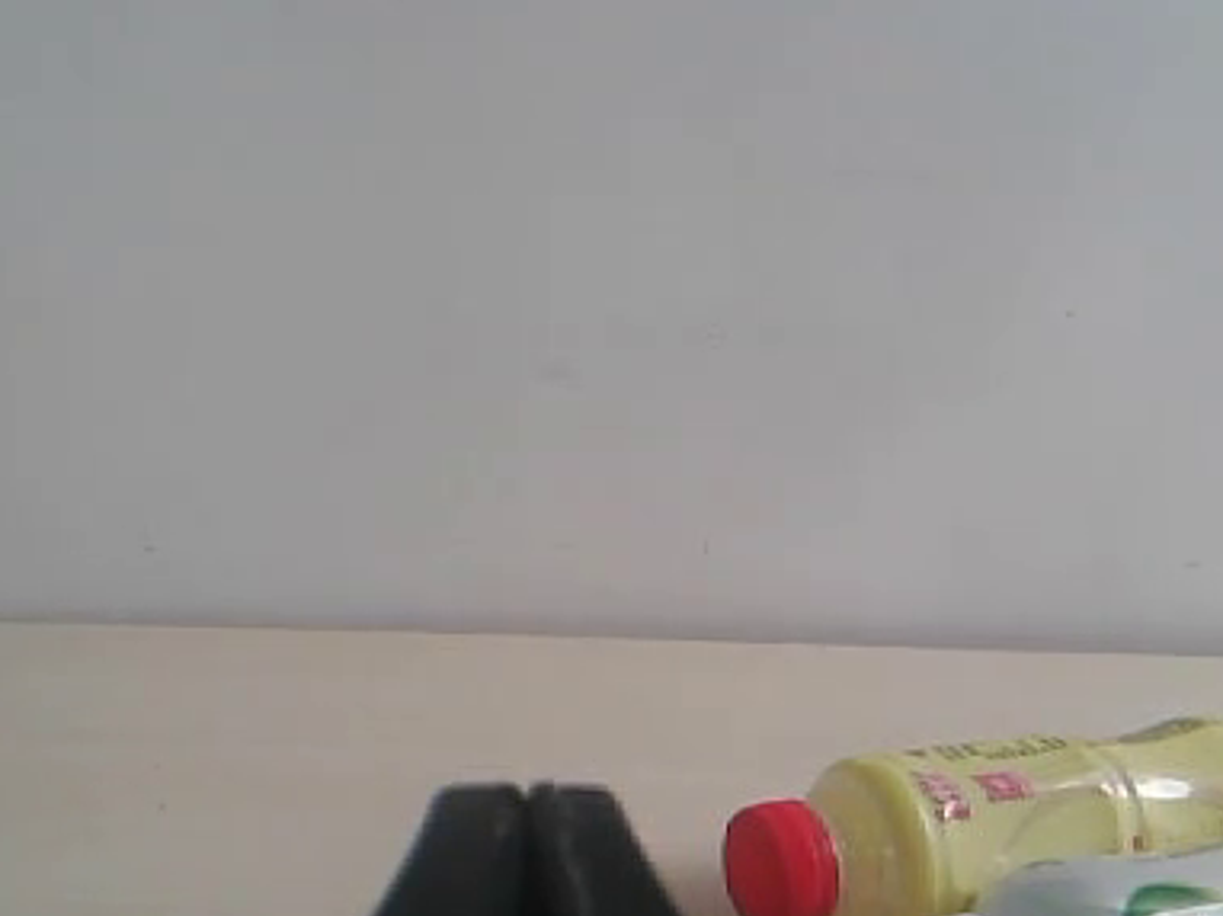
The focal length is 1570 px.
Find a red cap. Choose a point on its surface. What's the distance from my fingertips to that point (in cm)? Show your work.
Where the fingertips would meet: pixel (543, 902), depth ~ 12.0 cm
Red cap: pixel (779, 859), depth ~ 49.1 cm
Ahead = object depth - fingertip depth = 49.1 - 12.0 = 37.1 cm
Right of the fingertips ~ 7.8 cm
Down from the fingertips ~ 8.5 cm
Straight-line distance = sqrt(ahead**2 + right**2 + down**2) = sqrt(37.1**2 + 7.8**2 + 8.5**2) = 38.9 cm
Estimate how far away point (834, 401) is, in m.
0.72
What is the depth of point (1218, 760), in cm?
54.7
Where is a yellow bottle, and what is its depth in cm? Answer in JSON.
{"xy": [901, 834], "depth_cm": 48.9}
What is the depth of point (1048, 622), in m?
0.78
